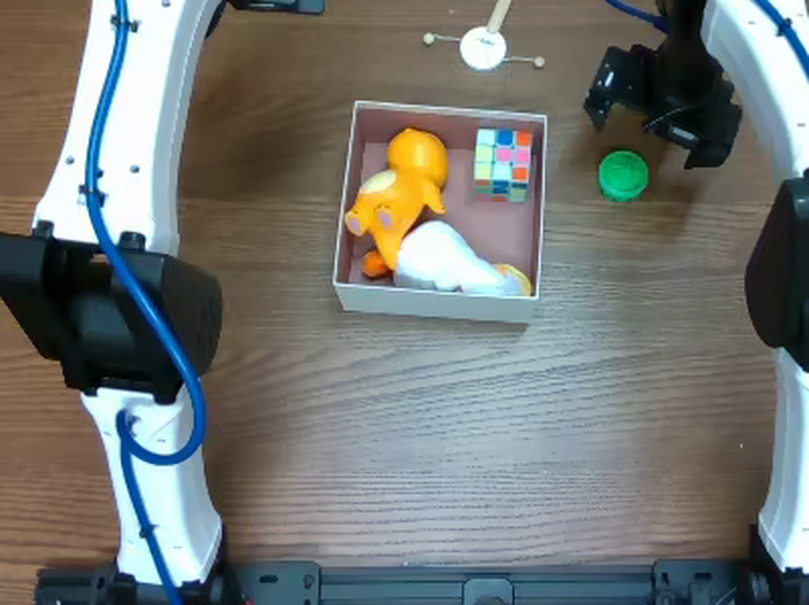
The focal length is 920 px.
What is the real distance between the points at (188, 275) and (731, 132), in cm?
53.2
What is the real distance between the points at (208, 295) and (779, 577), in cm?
46.8
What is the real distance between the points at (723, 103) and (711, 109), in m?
0.01
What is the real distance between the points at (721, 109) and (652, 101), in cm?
6.6
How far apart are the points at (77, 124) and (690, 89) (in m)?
0.49
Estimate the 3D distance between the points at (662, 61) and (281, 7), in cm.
31.7
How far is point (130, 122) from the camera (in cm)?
48.6
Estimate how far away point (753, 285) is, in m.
0.62
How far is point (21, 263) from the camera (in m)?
0.47
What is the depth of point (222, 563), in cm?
71.1
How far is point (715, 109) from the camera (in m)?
0.83
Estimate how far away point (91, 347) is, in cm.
52.9
